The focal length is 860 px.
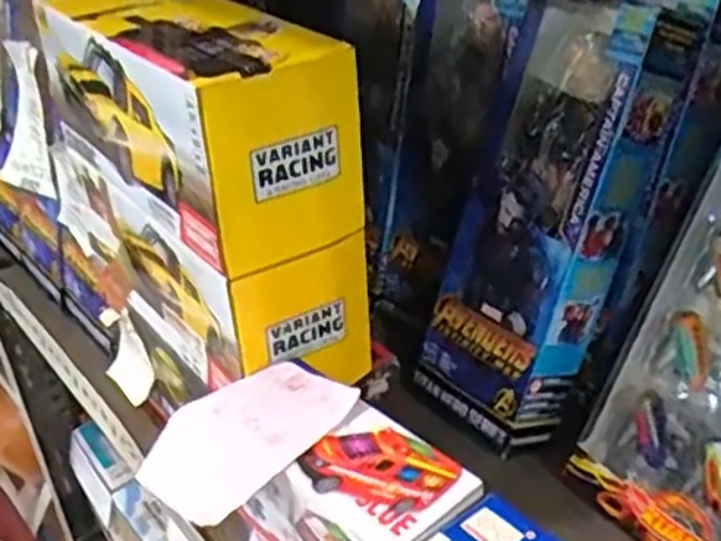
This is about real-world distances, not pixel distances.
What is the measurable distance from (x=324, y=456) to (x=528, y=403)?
0.202 meters

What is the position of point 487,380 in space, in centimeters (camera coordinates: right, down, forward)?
(8.8, 7.6, 60.1)

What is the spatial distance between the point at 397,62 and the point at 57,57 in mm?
270

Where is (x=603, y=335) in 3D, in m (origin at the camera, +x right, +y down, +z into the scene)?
(0.169, 0.045, 0.601)

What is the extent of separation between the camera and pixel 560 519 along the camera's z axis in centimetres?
61.4

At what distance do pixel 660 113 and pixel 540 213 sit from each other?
0.097 metres

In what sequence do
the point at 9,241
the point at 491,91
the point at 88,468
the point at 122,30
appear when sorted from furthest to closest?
1. the point at 88,468
2. the point at 9,241
3. the point at 491,91
4. the point at 122,30

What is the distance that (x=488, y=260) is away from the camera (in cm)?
59.9

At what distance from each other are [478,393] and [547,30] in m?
0.253

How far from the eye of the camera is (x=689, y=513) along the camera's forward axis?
19.56 inches

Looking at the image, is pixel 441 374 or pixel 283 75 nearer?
pixel 283 75

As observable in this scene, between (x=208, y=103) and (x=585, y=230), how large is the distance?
0.263m

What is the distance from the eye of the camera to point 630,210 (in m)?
0.565

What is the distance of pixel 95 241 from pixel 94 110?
0.178m

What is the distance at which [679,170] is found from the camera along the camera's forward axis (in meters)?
0.576

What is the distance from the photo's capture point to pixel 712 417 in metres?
0.512

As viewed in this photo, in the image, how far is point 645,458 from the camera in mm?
539

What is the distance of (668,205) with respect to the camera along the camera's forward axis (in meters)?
0.581

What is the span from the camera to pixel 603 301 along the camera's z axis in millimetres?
584

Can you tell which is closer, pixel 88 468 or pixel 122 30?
pixel 122 30

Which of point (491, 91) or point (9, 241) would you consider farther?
point (9, 241)

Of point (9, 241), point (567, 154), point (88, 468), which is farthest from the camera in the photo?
point (88, 468)

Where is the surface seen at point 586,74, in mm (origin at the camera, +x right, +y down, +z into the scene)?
(146, -126, 553)
